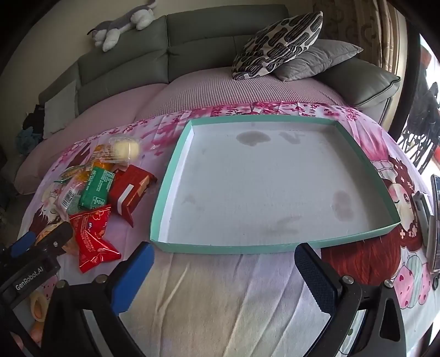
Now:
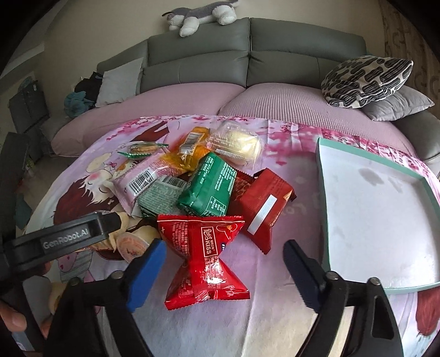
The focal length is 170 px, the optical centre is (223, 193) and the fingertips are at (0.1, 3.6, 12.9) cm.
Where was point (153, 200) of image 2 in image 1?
[72, 208]
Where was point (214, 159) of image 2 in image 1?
[96, 170]
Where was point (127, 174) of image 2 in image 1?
[60, 196]
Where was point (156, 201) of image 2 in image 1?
[73, 208]
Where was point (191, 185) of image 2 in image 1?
[82, 192]
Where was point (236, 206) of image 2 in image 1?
[109, 198]
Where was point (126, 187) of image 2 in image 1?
[60, 205]
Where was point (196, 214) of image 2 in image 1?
[86, 210]
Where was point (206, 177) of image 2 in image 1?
[90, 185]
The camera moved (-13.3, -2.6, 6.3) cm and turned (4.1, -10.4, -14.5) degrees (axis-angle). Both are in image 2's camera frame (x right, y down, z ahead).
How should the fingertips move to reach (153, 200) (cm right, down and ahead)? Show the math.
Match in image 1: (72, 208)
Lens distortion: too large to triangulate
Depth by eye ≈ 17.6 cm
Right of the camera ≈ -7.7 cm
Down from the camera ≈ 0.7 cm
Offset = (right, down, depth) - fingertips = (-7.7, 0.7, 17.6) - (0.1, 3.6, 12.9) = (-7.8, -2.9, 4.7) cm
Between the fingers? no
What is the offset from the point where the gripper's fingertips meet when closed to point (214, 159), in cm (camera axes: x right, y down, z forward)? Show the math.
Match in image 1: (96, 170)
Lens distortion: too large to triangulate
Depth by eye ≈ 18.0 cm
Right of the camera ≈ -1.0 cm
Down from the camera ≈ -3.8 cm
Offset = (right, down, depth) - fingertips = (-1.0, -3.8, 18.0) - (0.1, 3.6, 12.9) = (-1.1, -7.4, 5.1) cm
Between the fingers? no
